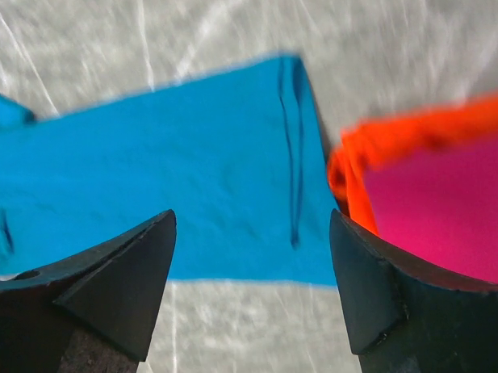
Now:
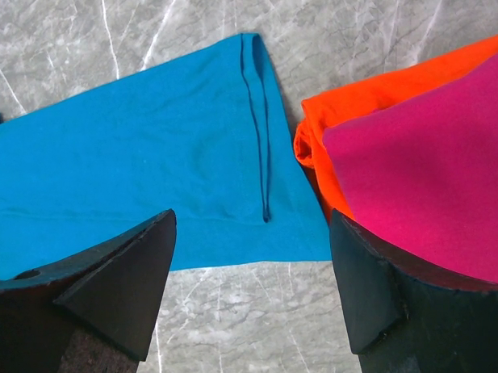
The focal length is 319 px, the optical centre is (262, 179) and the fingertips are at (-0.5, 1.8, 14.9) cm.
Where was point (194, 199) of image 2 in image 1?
[221, 214]
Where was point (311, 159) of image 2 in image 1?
[346, 190]
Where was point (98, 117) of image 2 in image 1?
[130, 125]
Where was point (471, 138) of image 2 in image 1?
out of view
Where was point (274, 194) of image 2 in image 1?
[303, 218]
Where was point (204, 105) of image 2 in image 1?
[238, 124]
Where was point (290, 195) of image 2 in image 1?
[319, 221]
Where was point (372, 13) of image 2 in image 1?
[422, 43]
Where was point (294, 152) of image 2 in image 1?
[327, 180]
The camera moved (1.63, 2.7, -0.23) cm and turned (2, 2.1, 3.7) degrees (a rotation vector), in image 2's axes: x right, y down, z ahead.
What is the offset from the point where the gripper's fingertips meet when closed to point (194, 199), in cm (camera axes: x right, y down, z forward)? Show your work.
In image 1: (221, 214)
Lens distortion: small
Corrected for the turn = (221, 214) rotated by (-2, -2.1, -3.7) degrees = (212, 229)
Shift in y = 229 - 199 = 30 px
Pixels from centre = 229 - 179 = 50 px
Depth = (focal length · move down - pixels from centre · move ahead) / shift = (319 · 2.7 - 50 · (-0.23)) / 30 = (861.3 - (-11.5)) / 30 = 872.8 / 30 = 29.1 cm
Right of the camera = (x - centre x) · depth / focal length = (194 - 262) · 29.1 / 319 = -6.2 cm
Down from the camera = (y - centre y) · depth / focal length = (199 - 179) · 29.1 / 319 = 1.8 cm
From the fingertips = (right, down, depth) - fingertips = (-6.2, 1.8, 29.1) - (-0.5, 1.8, 14.9) = (-5.7, 0.0, 14.2) cm
If I closed now, would that point be between the fingertips? no
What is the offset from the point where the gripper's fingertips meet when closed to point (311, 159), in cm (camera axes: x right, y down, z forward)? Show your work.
In image 1: (346, 190)
Lens distortion: small
Corrected for the turn = (346, 190) rotated by (-2, -2.1, -3.7) degrees = (335, 196)
Shift in y = 196 - 159 = 37 px
Pixels from centre = 196 - 179 = 17 px
Depth = (focal length · move down - pixels from centre · move ahead) / shift = (319 · 2.7 - 17 · (-0.23)) / 37 = (861.3 - (-3.91)) / 37 = 865.21 / 37 = 23.4 cm
Right of the camera = (x - centre x) · depth / focal length = (311 - 262) · 23.4 / 319 = 3.6 cm
Down from the camera = (y - centre y) · depth / focal length = (159 - 179) · 23.4 / 319 = -1.5 cm
From the fingertips = (right, down, depth) - fingertips = (3.6, -1.5, 23.4) - (-0.5, 1.8, 14.9) = (4.1, -3.3, 8.5) cm
If I closed now, would that point be between the fingertips? no
